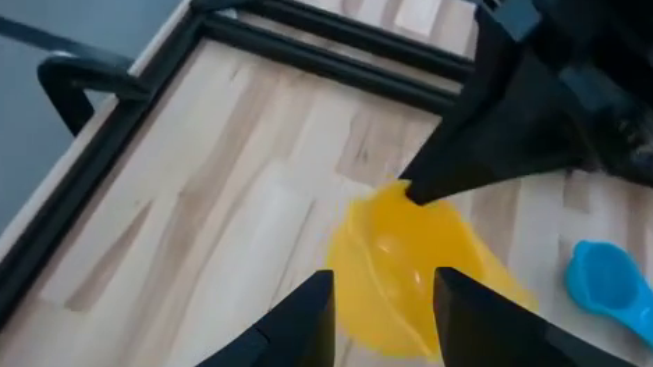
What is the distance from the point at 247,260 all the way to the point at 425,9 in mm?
376

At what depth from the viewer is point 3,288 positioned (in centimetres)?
33.6

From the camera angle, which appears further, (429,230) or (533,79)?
(429,230)

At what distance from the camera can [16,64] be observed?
1359mm

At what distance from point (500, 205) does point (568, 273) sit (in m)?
0.086

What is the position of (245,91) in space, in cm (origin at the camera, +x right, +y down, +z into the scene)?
(-8.2, -9.4, 47.2)

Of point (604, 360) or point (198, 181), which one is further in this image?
point (198, 181)

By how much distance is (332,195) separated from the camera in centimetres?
41.4

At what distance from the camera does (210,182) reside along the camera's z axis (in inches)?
16.18

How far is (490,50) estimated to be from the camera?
17.1cm

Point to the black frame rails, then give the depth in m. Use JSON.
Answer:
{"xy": [311, 18], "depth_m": 0.501}

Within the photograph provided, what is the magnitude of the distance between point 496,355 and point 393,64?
449 mm

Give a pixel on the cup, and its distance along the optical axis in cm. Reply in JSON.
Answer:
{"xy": [408, 278], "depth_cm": 19.9}

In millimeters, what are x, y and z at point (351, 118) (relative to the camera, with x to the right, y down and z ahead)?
(26, -65, 463)

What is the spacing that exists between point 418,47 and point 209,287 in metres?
0.325

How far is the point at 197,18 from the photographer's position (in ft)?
1.629

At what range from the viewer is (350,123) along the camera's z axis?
18.15 inches

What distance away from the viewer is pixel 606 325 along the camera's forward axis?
1.204 ft
